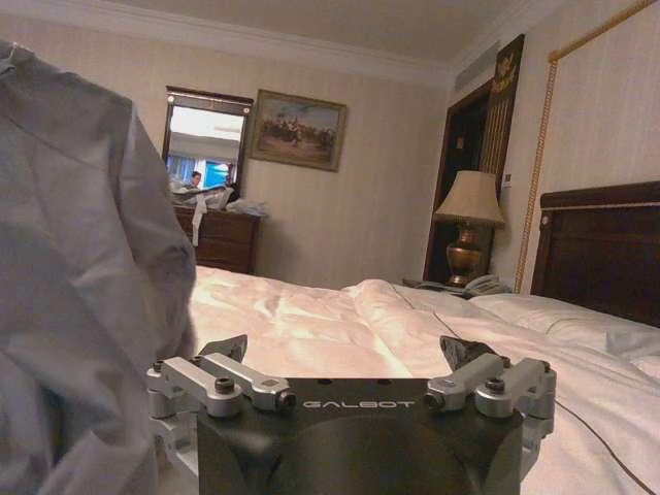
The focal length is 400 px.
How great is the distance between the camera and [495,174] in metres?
2.732

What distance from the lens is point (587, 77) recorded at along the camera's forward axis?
1.977 meters

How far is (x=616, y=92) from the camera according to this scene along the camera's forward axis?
1783mm

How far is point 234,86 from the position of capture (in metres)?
3.646

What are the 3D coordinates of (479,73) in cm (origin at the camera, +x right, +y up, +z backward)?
(124.0, 142.7, -323.4)

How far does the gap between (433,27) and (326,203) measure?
5.560 feet

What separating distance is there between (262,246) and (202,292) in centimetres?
248.4

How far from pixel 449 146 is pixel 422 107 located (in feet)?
1.529

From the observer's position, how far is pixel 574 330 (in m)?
1.282

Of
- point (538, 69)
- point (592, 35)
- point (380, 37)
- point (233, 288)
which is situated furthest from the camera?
point (380, 37)

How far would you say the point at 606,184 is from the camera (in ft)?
5.794

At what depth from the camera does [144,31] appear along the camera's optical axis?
3.542 meters

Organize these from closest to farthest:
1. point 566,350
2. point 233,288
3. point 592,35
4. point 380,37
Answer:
point 566,350
point 233,288
point 592,35
point 380,37

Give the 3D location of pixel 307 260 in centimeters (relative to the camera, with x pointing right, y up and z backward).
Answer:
(-16.4, -9.3, -382.2)

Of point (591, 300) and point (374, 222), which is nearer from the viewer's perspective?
point (591, 300)

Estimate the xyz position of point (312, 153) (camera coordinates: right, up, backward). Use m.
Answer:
(-0.113, 0.903, -3.748)

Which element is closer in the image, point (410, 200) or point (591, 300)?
point (591, 300)

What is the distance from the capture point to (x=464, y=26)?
10.131 ft

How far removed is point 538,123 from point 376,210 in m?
1.733

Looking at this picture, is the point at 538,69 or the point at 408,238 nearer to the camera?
the point at 538,69

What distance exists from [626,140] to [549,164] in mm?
506

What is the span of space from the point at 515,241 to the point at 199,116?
2.783 m

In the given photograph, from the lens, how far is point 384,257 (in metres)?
3.890
